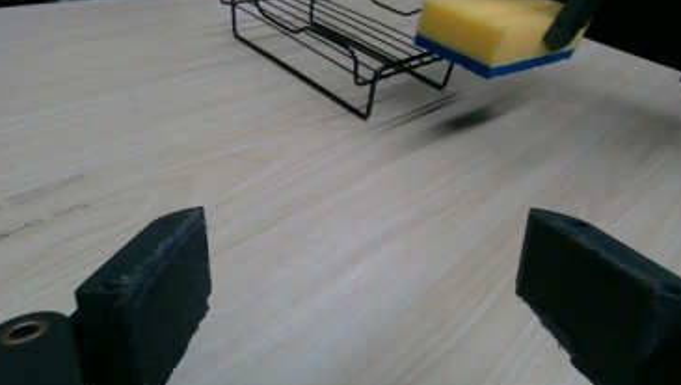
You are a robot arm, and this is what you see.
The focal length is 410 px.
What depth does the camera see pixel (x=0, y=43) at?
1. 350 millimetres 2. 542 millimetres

1. 350 millimetres

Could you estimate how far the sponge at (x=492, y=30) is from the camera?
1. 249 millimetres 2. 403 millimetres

1. 249 millimetres

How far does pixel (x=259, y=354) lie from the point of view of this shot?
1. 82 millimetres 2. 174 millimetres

2. 174 millimetres

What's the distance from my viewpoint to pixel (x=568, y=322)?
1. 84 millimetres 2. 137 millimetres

1. 84 millimetres

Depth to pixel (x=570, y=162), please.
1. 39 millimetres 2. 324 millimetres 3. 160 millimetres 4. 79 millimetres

2. 324 millimetres

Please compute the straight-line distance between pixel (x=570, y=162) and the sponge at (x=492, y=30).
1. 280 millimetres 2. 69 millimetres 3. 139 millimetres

3. 139 millimetres

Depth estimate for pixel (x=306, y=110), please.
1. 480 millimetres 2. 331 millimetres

2. 331 millimetres

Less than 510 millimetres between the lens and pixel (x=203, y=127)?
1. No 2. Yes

2. Yes

